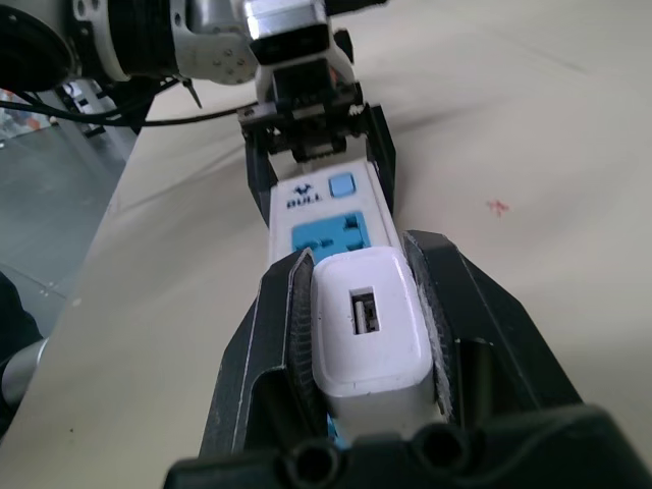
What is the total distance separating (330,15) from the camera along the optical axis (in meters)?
0.206

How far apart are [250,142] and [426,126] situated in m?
0.133

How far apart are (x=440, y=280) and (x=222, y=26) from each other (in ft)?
0.826

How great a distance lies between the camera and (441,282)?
0.248ft

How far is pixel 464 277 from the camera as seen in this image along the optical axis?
0.076 m

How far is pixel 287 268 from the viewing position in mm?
92

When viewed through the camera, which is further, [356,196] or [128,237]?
[128,237]

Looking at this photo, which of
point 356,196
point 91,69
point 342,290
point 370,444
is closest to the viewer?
point 370,444

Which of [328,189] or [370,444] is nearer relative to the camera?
[370,444]

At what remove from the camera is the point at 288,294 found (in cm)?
8.1

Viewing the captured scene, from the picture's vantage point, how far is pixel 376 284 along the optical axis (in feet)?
0.298

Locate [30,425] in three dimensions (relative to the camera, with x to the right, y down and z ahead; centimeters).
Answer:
(-14.1, 8.8, 19.4)

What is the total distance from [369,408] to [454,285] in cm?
2.8

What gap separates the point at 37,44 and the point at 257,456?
0.291 m

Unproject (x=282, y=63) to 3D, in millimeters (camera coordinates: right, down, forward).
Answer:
(-21, -100, 224)

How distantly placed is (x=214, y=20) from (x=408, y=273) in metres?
0.241

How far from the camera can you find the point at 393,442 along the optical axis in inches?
2.19

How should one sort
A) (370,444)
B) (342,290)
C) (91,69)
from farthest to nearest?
(91,69) → (342,290) → (370,444)

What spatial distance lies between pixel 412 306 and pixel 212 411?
44 millimetres

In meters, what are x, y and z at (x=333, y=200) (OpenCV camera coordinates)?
(0.006, -0.021, 0.197)

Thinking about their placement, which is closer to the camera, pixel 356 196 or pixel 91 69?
pixel 356 196

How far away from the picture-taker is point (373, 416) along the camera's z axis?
78 mm

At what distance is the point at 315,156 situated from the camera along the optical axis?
264 millimetres
